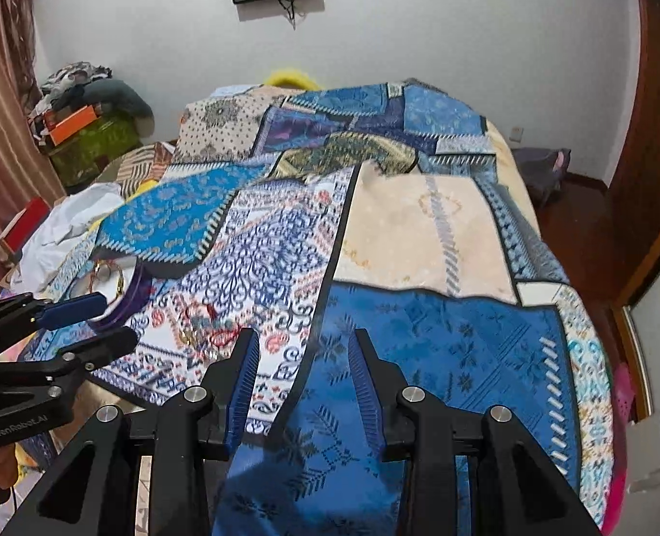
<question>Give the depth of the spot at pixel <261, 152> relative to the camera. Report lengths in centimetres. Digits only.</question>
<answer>61.4</answer>
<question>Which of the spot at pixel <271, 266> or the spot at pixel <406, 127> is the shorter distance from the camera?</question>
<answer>spot at pixel <271, 266></answer>
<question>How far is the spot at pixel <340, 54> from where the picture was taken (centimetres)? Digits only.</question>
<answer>116.7</answer>
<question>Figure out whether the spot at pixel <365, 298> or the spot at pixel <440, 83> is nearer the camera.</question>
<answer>spot at pixel <365, 298></answer>
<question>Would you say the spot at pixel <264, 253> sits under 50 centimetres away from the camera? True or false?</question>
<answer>true</answer>
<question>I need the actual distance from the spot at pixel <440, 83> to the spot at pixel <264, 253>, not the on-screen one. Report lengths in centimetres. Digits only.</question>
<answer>145.5</answer>
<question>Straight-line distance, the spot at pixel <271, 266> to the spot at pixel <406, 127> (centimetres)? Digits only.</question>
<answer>53.3</answer>
